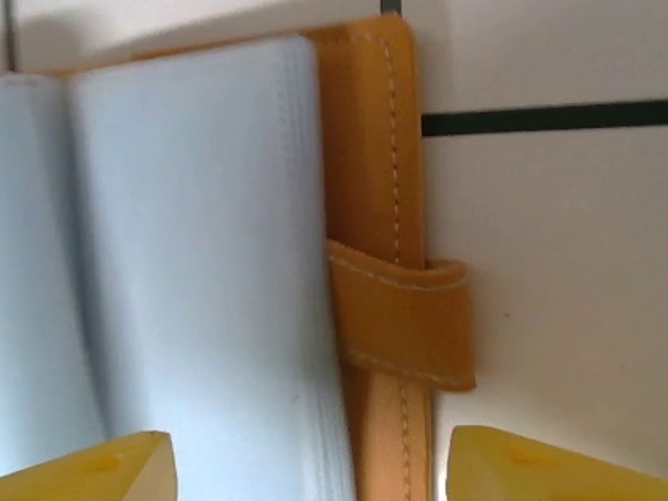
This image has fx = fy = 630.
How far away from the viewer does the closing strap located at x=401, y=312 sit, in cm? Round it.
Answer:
10 centimetres.
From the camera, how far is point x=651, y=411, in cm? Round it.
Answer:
10 centimetres.
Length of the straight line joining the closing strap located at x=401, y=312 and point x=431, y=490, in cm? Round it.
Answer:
4 centimetres.
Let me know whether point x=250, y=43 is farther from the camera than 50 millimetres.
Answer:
Yes.
